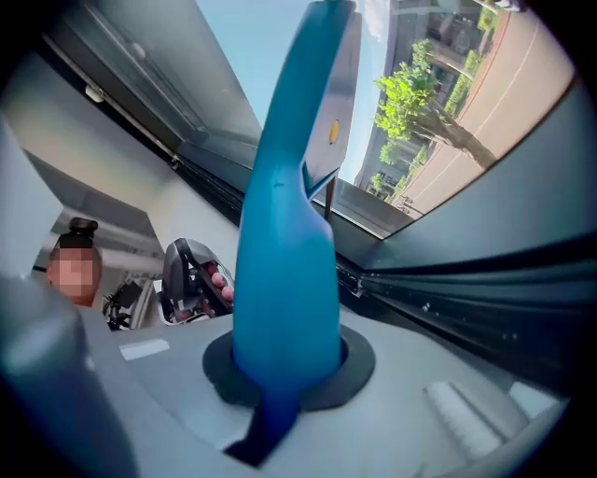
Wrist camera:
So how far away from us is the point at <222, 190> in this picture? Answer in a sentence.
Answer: The range from the camera to the point at <222, 190> is 0.311 metres.
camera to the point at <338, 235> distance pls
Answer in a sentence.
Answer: The z-distance from the camera to the point at <338, 235> is 0.217 metres.
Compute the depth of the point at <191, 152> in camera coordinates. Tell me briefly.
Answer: The point at <191, 152> sits 0.379 metres from the camera.
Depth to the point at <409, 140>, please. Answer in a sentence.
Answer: The point at <409, 140> lies at roughly 2.013 metres from the camera.
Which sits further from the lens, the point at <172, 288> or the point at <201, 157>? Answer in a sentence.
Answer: Between the point at <201, 157> and the point at <172, 288>, the greater distance from the camera belongs to the point at <201, 157>.
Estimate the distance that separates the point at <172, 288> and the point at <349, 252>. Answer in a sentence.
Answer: The point at <349, 252> lies at a distance from the point at <172, 288> of about 0.249 metres.
